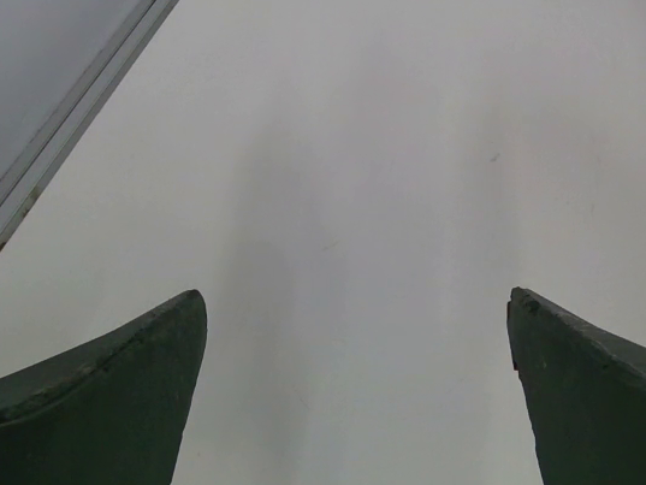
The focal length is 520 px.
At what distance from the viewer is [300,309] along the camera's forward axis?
9.75 inches

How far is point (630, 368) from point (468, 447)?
5.62 inches

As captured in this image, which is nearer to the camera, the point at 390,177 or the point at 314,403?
the point at 314,403

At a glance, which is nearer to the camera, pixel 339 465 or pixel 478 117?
pixel 339 465

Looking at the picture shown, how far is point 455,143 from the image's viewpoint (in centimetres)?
30.4

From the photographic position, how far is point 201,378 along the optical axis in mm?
231

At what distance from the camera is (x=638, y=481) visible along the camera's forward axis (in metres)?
0.079

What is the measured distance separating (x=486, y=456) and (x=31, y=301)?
218 millimetres

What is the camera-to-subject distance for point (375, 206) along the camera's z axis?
280 millimetres

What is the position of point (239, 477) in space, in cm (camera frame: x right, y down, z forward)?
(-3.3, 9.4, 20.8)

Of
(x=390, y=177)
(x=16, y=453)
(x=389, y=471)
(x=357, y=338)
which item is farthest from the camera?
(x=390, y=177)

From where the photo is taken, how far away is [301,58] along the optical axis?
0.346m

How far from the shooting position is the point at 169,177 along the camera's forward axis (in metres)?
0.292

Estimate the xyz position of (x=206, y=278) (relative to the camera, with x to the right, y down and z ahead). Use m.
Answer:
(-0.056, 0.018, 0.257)

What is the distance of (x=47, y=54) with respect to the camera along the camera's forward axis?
13.97 inches

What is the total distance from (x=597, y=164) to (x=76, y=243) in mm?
292

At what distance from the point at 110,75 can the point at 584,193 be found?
314mm

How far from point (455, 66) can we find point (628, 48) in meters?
0.131

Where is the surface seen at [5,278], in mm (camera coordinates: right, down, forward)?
(-153, 17, 260)

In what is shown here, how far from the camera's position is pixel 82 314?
9.79 inches

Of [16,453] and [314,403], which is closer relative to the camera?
[16,453]

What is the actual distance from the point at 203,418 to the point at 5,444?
0.534ft

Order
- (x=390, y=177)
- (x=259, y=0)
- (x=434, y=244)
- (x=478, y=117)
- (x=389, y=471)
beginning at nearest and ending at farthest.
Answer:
(x=389, y=471)
(x=434, y=244)
(x=390, y=177)
(x=478, y=117)
(x=259, y=0)
